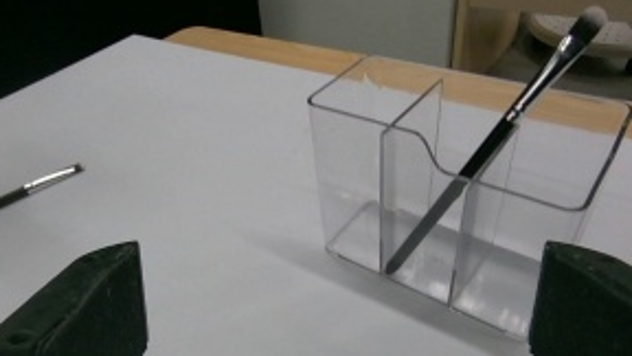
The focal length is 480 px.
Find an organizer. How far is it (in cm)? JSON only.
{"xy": [404, 117], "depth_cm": 21.8}
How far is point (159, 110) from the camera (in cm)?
46.5
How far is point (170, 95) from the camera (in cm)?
48.7
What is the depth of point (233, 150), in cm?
39.5
